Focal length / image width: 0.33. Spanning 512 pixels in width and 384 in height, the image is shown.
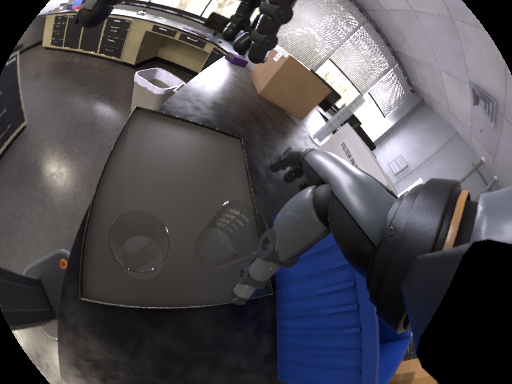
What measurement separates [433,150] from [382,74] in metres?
2.230

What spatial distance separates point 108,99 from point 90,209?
2.082m

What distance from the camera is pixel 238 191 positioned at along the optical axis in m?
0.454

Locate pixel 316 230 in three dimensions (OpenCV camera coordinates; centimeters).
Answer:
(3.1, 2.0, 8.3)

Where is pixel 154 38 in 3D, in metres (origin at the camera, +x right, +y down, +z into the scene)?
(-1.683, -2.545, 1.610)

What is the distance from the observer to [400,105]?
3.138 metres

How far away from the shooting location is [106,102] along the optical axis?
119.9cm

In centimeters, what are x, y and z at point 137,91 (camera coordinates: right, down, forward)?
(-90.8, -77.0, 91.3)

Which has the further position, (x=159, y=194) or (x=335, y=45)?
(x=335, y=45)

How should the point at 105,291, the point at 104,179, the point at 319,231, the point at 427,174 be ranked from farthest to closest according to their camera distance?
the point at 427,174 → the point at 104,179 → the point at 105,291 → the point at 319,231

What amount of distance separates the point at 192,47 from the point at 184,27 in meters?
0.607

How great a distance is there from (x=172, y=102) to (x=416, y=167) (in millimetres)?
4679

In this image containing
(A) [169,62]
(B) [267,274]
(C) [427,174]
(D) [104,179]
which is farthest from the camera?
(C) [427,174]

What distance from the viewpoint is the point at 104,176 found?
0.250m

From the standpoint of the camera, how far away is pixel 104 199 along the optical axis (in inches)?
9.18

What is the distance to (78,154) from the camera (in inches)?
32.69

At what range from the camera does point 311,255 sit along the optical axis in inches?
12.29

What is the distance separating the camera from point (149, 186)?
0.309 metres

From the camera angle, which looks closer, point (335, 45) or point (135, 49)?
point (135, 49)

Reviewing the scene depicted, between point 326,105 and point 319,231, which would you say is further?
point 326,105

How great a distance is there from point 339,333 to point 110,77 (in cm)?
311.3

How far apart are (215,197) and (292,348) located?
0.383 m

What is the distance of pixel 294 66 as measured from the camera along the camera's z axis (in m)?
0.879
